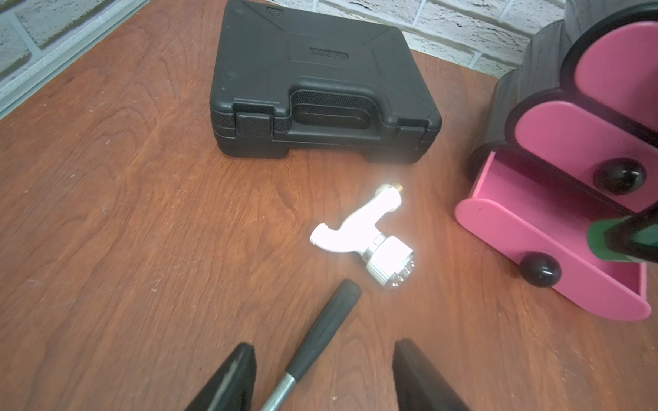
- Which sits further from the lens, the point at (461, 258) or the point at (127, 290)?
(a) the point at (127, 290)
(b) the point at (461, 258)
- (b)
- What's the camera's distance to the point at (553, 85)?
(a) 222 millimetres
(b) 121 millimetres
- (a)
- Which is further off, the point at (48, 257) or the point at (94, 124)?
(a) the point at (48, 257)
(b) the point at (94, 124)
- (b)
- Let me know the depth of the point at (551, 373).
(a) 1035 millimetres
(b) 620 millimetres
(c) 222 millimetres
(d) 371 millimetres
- (c)
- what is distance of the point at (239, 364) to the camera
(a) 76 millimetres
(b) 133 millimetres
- (a)
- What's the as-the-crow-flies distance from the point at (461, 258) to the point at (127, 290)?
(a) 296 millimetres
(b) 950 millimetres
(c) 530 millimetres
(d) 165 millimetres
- (a)
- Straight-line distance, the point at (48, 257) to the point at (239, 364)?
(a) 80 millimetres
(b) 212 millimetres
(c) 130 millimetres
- (b)
